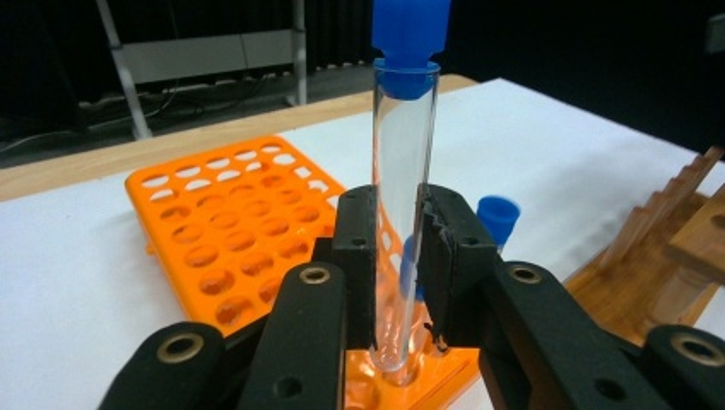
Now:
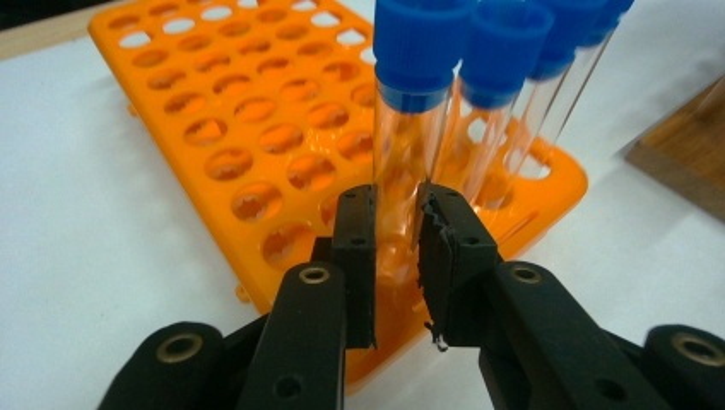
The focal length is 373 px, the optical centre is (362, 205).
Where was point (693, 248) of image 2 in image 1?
hidden
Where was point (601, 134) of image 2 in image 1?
hidden
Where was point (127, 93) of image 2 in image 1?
[153, 242]
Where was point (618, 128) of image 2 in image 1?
hidden
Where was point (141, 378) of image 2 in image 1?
on the gripper
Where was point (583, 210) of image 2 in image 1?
hidden
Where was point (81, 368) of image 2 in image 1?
out of view
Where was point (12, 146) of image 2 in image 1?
[34, 274]
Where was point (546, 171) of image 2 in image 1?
hidden
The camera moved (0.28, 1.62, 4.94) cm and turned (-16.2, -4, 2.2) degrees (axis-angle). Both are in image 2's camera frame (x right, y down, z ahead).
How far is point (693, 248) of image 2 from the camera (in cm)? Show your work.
Same point in image 1: hidden, so can't triangulate
Depth by eye ≈ 17.2 cm
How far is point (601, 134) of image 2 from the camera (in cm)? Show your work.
Same point in image 1: hidden, so can't triangulate
Depth by eye ≈ 21.8 cm
